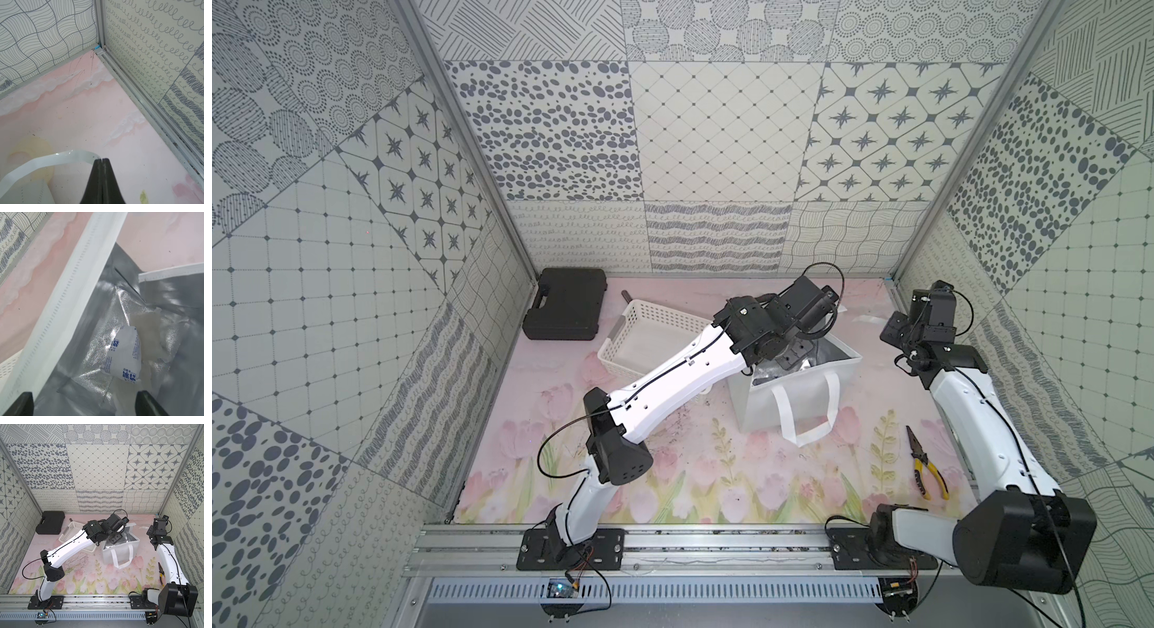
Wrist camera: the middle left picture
Determine whether the ice pack at (127, 355) is narrower than 3 centimeters. Nope
Please tell me the depth of the ice pack at (127, 355) as seen from the camera. About 29.6 centimeters
What's the real length of the ice pack at (127, 355), longest dimension? About 9.2 centimeters
